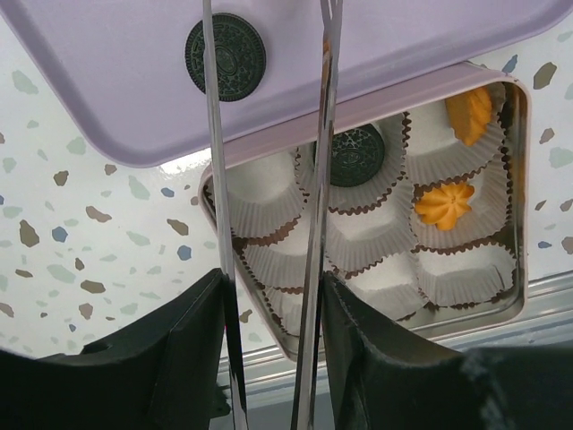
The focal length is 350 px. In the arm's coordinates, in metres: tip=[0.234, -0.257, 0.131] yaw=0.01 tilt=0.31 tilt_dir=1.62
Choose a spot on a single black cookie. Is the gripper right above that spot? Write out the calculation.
Single black cookie: at (226, 56)
Spot straight below the gripper: (280, 173)
Error right in the image ≈ -0.030 m
Error up in the image ≈ 0.074 m
Image right, in the arm's axes = (cos(yaw), sin(yaw)) = (cos(0.01), sin(0.01)) = (1.000, 0.010)
Image up, in the arm's axes = (-sin(yaw), cos(yaw)) = (-0.010, 1.000)
Move = error right * image right + error up * image up = -0.030 * (1.000, 0.010) + 0.074 * (-0.010, 1.000) = (-0.031, 0.074) m
Target = tip + move = (0.234, -0.257) + (-0.031, 0.074) = (0.203, -0.183) m
Distance to move = sqrt((-0.031)^2 + 0.074^2) = 0.080 m
Lined up (within 0.02 m)? 0.080 >= 0.02, so no
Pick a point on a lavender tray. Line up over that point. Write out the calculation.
Lavender tray: at (107, 98)
Spot straight below the gripper: (280, 173)
Error right in the image ≈ -0.111 m
Error up in the image ≈ 0.048 m
Image right, in the arm's axes = (cos(yaw), sin(yaw)) = (cos(0.01), sin(0.01)) = (1.000, 0.010)
Image up, in the arm's axes = (-sin(yaw), cos(yaw)) = (-0.010, 1.000)
Move = error right * image right + error up * image up = -0.111 * (1.000, 0.010) + 0.048 * (-0.010, 1.000) = (-0.111, 0.047) m
Target = tip + move = (0.234, -0.257) + (-0.111, 0.047) = (0.123, -0.210) m
Distance to move = sqrt((-0.111)^2 + 0.047^2) = 0.121 m
Already lined up (within 0.02 m)? 0.121 >= 0.02, so no
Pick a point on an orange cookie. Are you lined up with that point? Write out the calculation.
Orange cookie: at (445, 204)
Spot straight below the gripper: (280, 173)
Error right in the image ≈ 0.113 m
Error up in the image ≈ -0.016 m
Image right, in the arm's axes = (cos(yaw), sin(yaw)) = (cos(0.01), sin(0.01)) = (1.000, 0.010)
Image up, in the arm's axes = (-sin(yaw), cos(yaw)) = (-0.010, 1.000)
Move = error right * image right + error up * image up = 0.113 * (1.000, 0.010) + (-0.016) * (-0.010, 1.000) = (0.113, -0.015) m
Target = tip + move = (0.234, -0.257) + (0.113, -0.015) = (0.347, -0.272) m
Distance to move = sqrt(0.113^2 + (-0.015)^2) = 0.114 m
Lined up (within 0.02 m)? 0.114 >= 0.02, so no
